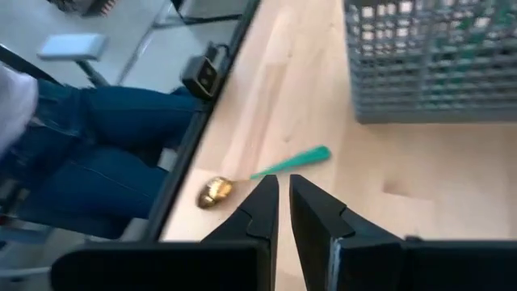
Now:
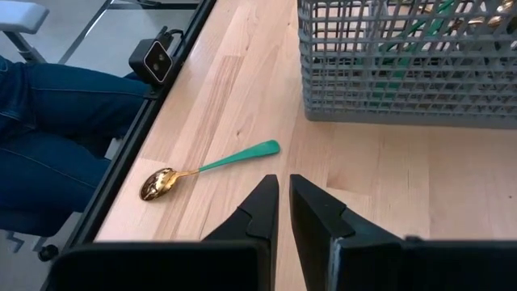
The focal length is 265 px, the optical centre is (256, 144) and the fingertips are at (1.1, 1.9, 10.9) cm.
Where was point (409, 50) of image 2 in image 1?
[474, 42]
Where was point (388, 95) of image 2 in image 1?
[450, 92]
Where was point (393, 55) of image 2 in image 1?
[453, 49]
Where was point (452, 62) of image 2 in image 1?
out of view
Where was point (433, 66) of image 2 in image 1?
[505, 56]
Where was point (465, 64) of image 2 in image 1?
out of view
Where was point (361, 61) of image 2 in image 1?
[415, 60]
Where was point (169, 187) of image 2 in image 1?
[223, 195]
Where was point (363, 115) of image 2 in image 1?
[421, 114]
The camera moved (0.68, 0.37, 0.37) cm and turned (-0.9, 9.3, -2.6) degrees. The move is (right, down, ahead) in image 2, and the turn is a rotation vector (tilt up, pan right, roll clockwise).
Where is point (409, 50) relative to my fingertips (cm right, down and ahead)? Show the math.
Match in image 1: (474, 42)
Lens distortion: small
Corrected for the turn = (474, 42) rotated by (0.9, -9.3, 2.6) degrees = (415, 57)
Shift in y = 57 - 50 = 7 px, too small to triangulate
Estimated depth ~ 21.9 cm
Right of the camera ~ 12.9 cm
Down from the camera ~ -7.9 cm
From the fingertips = (right, down, depth) - fingertips = (12.9, -7.9, 21.9) - (1.1, 1.9, 10.9) = (11.8, -9.8, 11.0) cm
Would the fingertips close on that exact spot? no
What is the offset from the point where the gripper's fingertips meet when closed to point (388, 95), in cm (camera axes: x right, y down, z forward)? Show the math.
Match in image 1: (450, 92)
Lens distortion: small
Corrected for the turn = (450, 92) rotated by (0.9, -9.3, 2.6) degrees = (393, 100)
Shift in x = 393 - 388 = 5 px, too small to triangulate
Estimated depth ~ 26.4 cm
Right of the camera ~ 13.3 cm
Down from the camera ~ -4.9 cm
From the fingertips = (right, down, depth) - fingertips = (13.3, -4.9, 26.4) - (1.1, 1.9, 10.9) = (12.2, -6.8, 15.5) cm
Would the fingertips close on that exact spot? no
